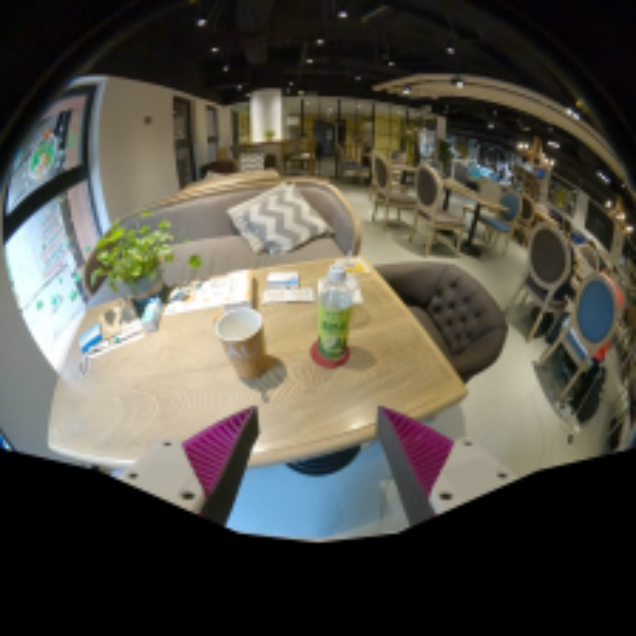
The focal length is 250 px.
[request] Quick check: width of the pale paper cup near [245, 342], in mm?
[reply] It measures about 74mm.
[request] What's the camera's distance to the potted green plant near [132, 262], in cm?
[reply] Approximately 55.1cm.
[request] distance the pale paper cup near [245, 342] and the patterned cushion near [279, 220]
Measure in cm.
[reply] Around 111.7cm.
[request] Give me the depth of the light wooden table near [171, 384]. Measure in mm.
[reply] About 472mm from the camera.
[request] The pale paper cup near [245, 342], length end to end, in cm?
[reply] Approximately 14.4cm.
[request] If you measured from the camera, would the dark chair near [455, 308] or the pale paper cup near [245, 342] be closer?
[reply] The pale paper cup is the nearer one.
